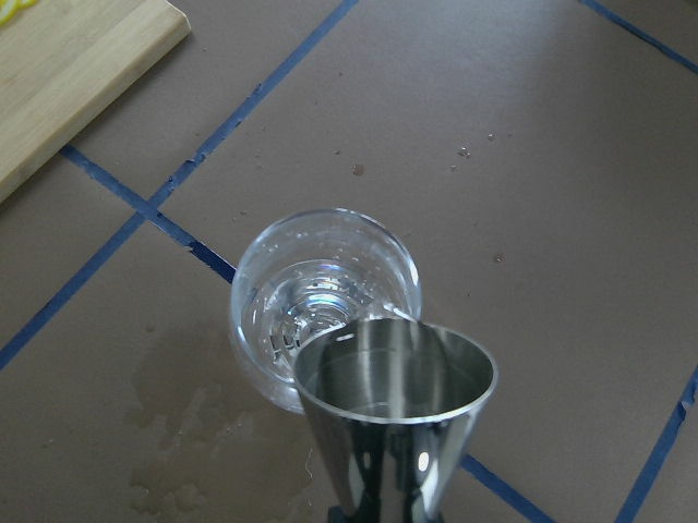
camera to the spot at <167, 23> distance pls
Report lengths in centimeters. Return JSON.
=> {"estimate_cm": 40.2}
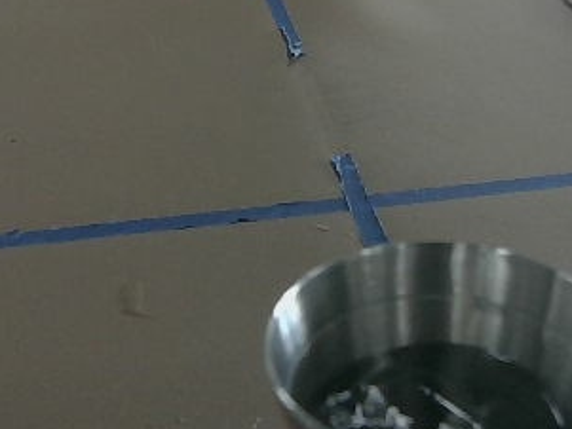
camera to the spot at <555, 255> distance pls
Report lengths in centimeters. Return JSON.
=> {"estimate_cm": 32.9}
